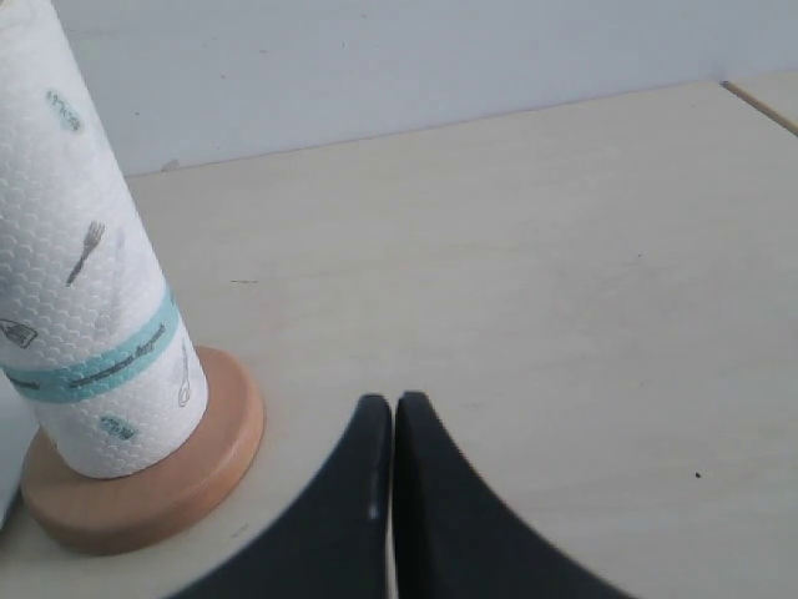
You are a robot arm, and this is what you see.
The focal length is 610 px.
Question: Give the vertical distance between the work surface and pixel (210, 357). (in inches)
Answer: around 0.9 in

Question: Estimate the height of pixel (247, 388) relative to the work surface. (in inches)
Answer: around 0.8 in

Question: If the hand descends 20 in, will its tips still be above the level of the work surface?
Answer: no

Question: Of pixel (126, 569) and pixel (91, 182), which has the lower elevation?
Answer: pixel (126, 569)

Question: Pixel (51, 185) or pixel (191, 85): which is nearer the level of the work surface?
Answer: pixel (191, 85)

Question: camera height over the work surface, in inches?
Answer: around 10.1 in

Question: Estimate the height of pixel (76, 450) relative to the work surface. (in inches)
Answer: around 1.9 in

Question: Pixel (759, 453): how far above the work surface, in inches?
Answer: around 0.0 in

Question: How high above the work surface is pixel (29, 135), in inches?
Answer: around 7.7 in

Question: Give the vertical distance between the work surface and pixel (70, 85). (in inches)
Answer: around 8.0 in

